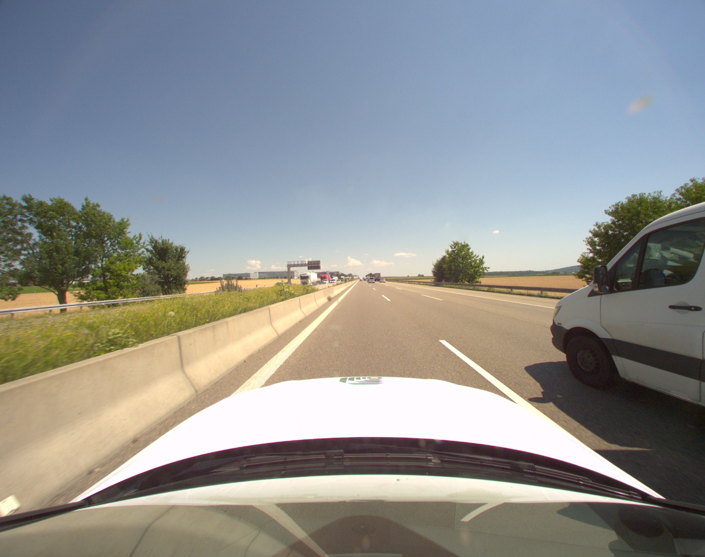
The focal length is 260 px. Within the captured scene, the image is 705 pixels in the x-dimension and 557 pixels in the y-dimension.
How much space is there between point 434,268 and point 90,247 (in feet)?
180

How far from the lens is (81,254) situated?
73.9 feet

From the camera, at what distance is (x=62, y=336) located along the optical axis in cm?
282

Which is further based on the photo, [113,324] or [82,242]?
[82,242]

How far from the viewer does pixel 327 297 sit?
60.2 feet

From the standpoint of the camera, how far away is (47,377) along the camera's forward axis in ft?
6.66

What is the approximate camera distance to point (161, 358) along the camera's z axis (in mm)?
3183

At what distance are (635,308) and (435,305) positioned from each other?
1188cm

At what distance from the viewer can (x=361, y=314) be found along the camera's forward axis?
11.1m

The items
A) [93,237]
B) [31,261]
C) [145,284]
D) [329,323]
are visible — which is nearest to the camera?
[329,323]

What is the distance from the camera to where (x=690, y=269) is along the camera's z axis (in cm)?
244

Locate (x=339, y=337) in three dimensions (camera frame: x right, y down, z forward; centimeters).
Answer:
(-47, 157, 695)

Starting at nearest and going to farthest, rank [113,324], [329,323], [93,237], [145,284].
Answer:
[113,324], [329,323], [93,237], [145,284]

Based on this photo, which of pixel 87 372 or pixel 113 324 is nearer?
pixel 87 372

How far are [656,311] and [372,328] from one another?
235 inches

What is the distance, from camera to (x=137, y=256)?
3023 centimetres

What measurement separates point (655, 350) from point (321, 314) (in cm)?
970

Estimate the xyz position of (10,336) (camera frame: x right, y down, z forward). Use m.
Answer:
(-3.32, 0.56, 2.53)

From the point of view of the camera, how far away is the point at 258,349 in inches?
223

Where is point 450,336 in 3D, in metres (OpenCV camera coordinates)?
(2.38, 1.52, 6.79)

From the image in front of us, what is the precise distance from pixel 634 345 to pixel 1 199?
116ft

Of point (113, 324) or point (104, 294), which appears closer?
point (113, 324)

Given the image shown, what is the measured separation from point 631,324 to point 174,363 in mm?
5612
